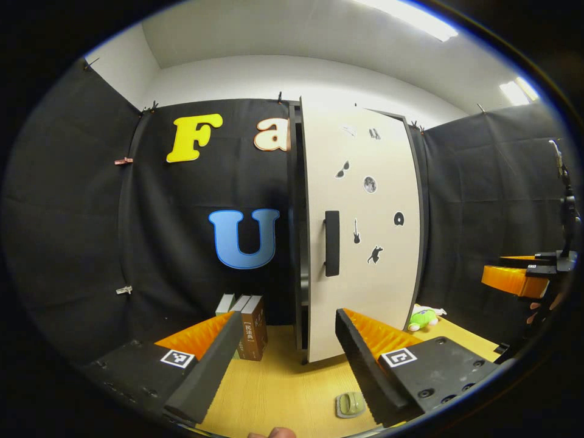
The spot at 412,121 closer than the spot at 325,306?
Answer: no
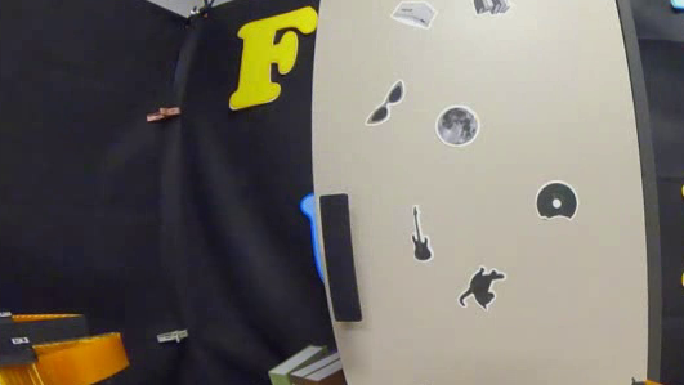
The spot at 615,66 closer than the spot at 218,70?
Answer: yes
